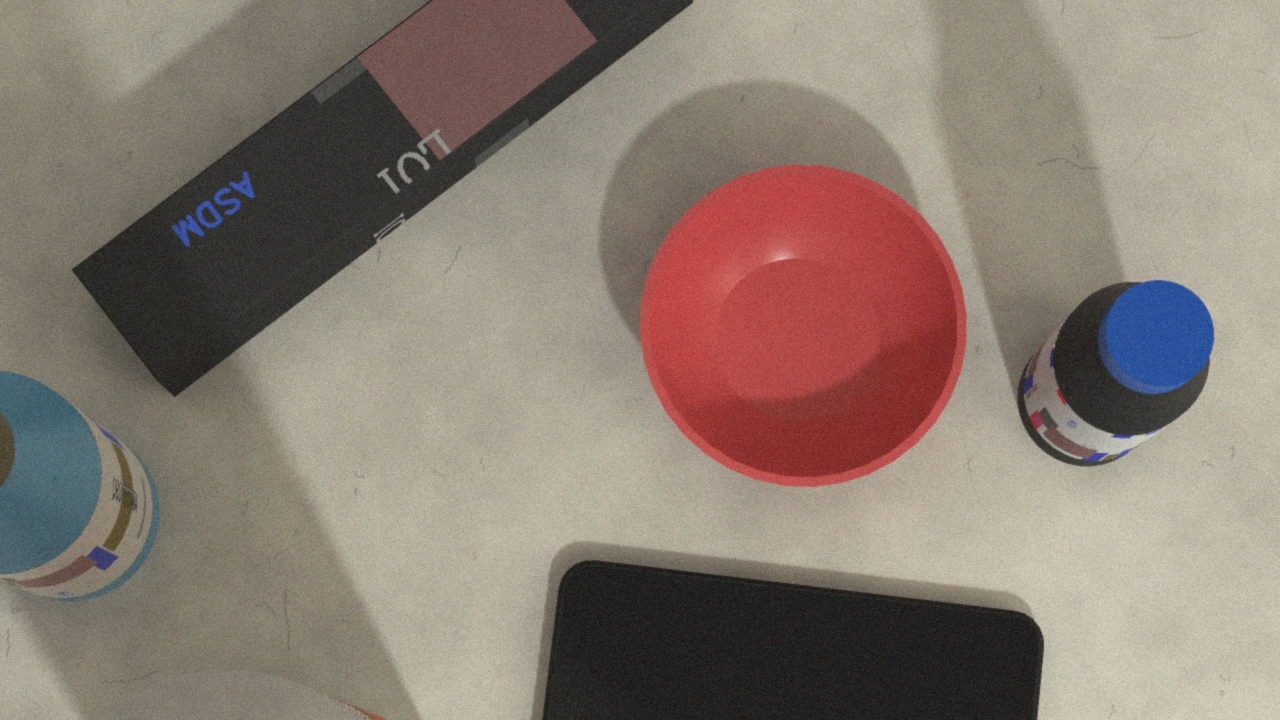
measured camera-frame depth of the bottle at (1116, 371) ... 77 centimetres
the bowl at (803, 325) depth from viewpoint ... 88 centimetres
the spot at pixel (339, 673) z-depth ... 87 centimetres
